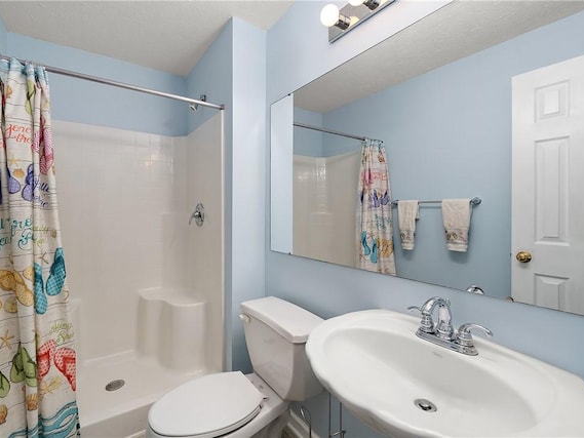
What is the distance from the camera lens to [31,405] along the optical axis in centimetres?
108

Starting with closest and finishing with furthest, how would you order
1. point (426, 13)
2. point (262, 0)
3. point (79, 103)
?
1. point (426, 13)
2. point (262, 0)
3. point (79, 103)

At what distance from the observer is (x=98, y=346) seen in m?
1.95

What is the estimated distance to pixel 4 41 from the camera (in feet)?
5.41

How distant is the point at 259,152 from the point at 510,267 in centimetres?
131

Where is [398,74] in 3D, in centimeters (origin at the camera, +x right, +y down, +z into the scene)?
(39, -53, 105)

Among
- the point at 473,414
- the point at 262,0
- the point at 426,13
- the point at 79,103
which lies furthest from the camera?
the point at 79,103

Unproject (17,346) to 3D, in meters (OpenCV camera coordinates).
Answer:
(-1.12, 0.52, 1.08)

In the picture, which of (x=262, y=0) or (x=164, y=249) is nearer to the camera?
(x=262, y=0)

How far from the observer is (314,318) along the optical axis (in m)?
1.23

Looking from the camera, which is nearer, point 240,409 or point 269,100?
point 240,409

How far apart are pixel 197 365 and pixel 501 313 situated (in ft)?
5.76

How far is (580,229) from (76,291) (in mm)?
2548

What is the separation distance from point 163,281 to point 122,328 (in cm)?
44

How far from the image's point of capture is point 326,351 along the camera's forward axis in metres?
0.81

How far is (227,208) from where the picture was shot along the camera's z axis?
5.40 feet

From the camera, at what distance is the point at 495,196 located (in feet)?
2.63

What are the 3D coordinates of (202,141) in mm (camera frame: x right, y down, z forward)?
(-638, -553, 1946)

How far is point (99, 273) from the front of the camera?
6.52ft

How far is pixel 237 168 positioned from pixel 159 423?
1.21 m

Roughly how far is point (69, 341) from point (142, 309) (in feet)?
2.89

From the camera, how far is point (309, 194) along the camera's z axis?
4.74 feet

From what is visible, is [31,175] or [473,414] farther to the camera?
[31,175]
